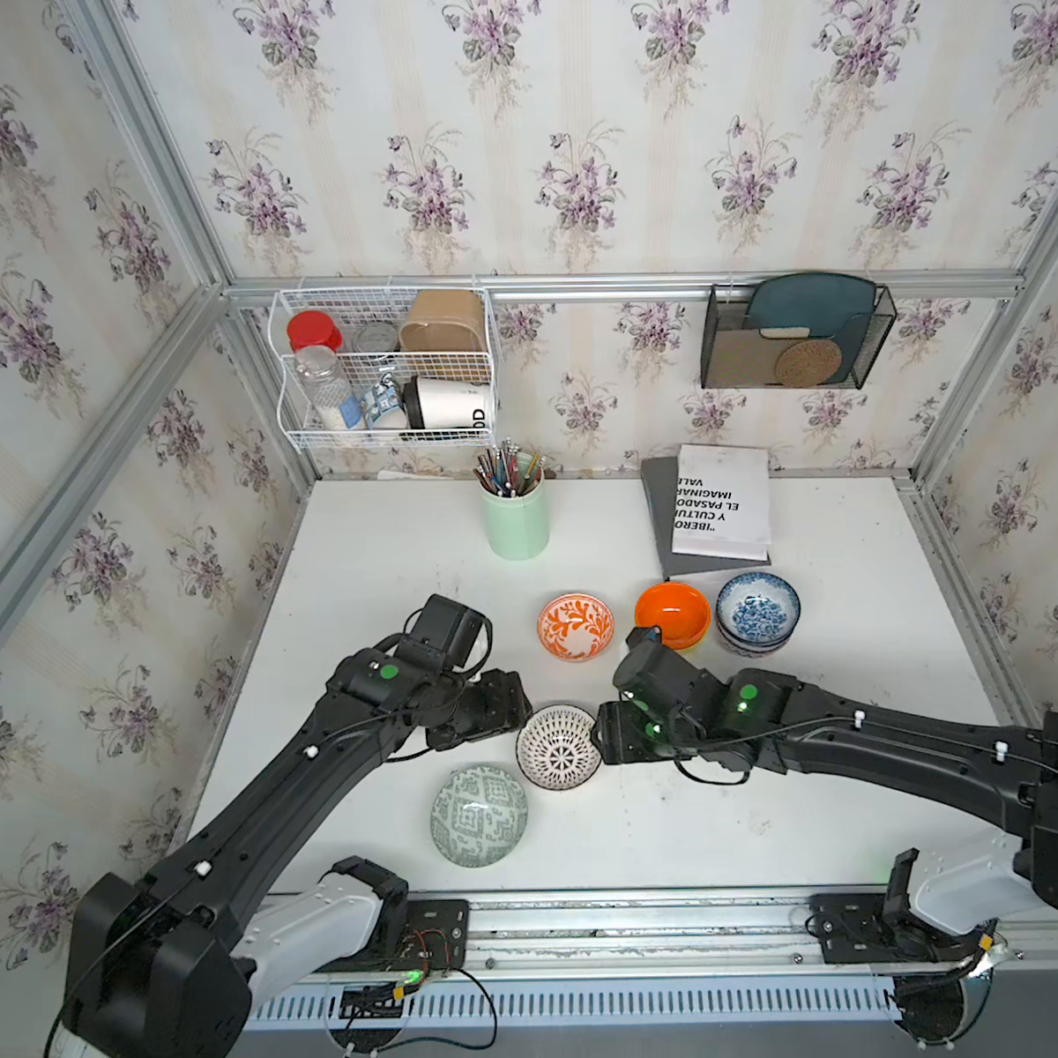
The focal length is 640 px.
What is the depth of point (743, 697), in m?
0.570
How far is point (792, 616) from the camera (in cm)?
94.2
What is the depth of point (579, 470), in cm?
126.7
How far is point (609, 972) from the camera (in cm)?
73.4
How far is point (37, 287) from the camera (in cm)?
67.0
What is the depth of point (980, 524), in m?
1.111
